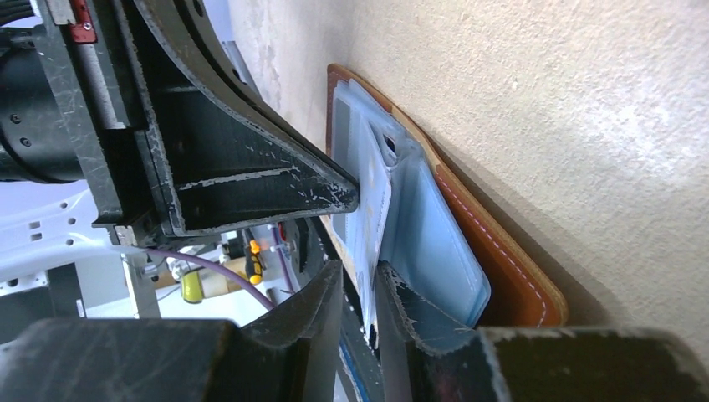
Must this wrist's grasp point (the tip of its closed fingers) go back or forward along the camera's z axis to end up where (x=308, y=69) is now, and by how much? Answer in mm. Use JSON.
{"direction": "forward", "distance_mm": 92}

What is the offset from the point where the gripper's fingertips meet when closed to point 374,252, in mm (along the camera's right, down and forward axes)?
(8, -6, 12)

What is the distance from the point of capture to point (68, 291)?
96.4cm

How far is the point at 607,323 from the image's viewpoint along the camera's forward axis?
0.084 m

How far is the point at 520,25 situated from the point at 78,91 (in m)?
0.141

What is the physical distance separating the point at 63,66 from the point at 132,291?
3.890 ft

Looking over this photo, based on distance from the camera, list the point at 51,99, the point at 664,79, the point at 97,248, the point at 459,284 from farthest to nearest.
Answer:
the point at 97,248 > the point at 51,99 > the point at 459,284 > the point at 664,79

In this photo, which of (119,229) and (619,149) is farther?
(119,229)

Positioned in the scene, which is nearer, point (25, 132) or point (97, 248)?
point (25, 132)

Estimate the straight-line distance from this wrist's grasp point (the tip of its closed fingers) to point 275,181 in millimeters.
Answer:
56

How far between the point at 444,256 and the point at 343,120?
0.289 ft

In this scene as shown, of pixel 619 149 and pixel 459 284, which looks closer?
pixel 619 149

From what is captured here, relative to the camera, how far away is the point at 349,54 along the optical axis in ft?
0.584

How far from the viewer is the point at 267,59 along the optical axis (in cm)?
34.7

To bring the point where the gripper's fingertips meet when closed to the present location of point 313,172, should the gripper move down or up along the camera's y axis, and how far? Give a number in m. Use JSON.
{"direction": "up", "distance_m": 0.041}

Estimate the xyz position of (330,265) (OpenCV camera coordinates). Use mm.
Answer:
(-11, 21, 131)

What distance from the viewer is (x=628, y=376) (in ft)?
0.098

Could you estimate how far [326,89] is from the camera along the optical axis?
217mm

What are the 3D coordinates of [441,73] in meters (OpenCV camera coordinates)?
(0.026, -0.043, 0.118)

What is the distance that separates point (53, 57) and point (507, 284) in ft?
0.523

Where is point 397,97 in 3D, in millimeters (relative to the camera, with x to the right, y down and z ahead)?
(15, -44, 146)

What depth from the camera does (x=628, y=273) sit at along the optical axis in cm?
7.7

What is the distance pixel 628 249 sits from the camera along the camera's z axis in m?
0.075

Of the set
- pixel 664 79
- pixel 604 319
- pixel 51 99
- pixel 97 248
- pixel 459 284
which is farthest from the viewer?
pixel 97 248

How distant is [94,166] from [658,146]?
0.555 ft

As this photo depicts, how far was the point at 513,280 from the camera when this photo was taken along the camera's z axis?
9.7 cm

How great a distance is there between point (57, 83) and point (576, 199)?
163mm
